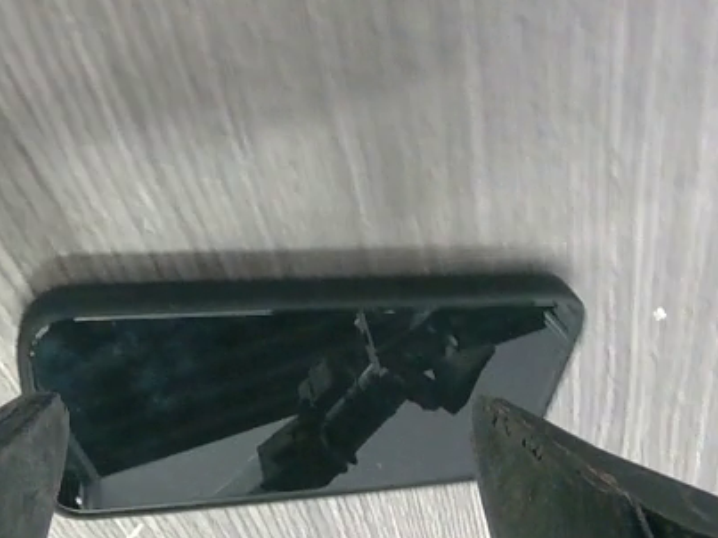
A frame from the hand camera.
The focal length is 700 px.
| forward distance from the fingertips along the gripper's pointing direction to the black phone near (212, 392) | 22 millimeters |
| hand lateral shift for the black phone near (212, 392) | 15 millimeters left |
